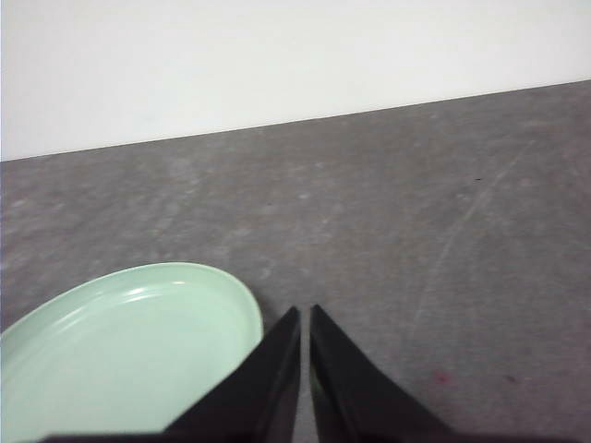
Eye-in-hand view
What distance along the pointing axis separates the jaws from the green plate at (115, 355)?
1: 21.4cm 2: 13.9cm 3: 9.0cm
2
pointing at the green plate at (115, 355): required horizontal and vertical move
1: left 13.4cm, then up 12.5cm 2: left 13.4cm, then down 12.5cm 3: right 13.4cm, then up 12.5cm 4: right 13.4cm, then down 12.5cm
2
